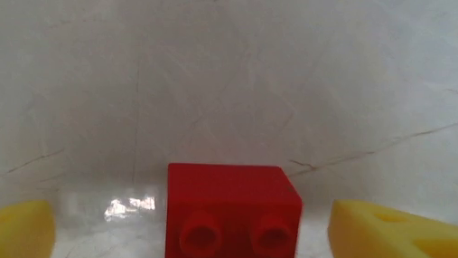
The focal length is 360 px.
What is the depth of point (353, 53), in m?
0.094
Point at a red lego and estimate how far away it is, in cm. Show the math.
Pixel: (231, 229)
Opposite edges: (167, 231), (297, 236)
Span in the image = sqrt((297 - 167)**2 + (236 - 231)**2) = 130 px
Physical span ~ 3.0 cm
Depth = focal length * physical span / span in the image = 360 * 3.0 / 130 = 8.3 cm
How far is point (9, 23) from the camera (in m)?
0.088
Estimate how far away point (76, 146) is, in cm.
9.6
